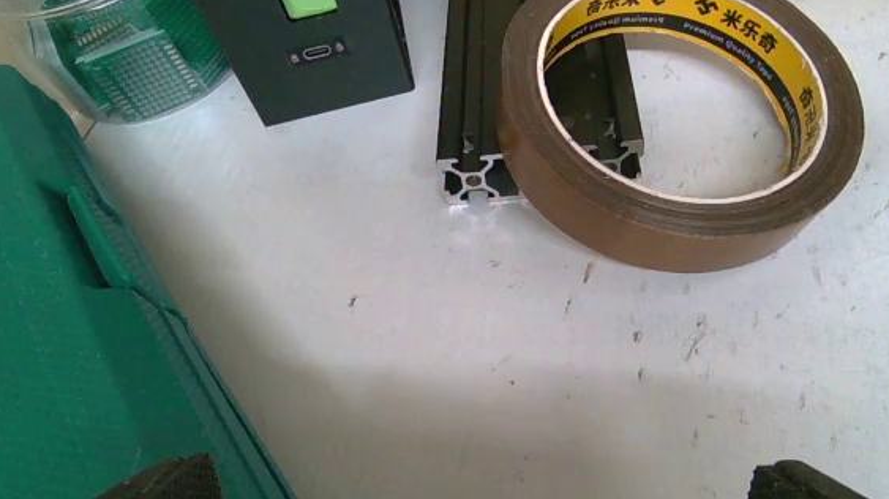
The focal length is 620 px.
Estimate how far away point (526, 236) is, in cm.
18.3
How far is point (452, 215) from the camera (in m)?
0.19
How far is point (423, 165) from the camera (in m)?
0.21
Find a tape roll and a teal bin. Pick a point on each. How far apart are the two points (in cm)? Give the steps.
Tape roll: at (700, 3), depth ≈ 18.5 cm
Teal bin: at (92, 382), depth ≈ 12.0 cm
Gap across the image ≈ 17.6 cm
Depth gap = 18.5 - 12.0 = 6.5 cm
Total distance = sqrt(gap across the image^2 + depth gap^2) = sqrt(17.6^2 + 6.5^2) = 18.8 cm
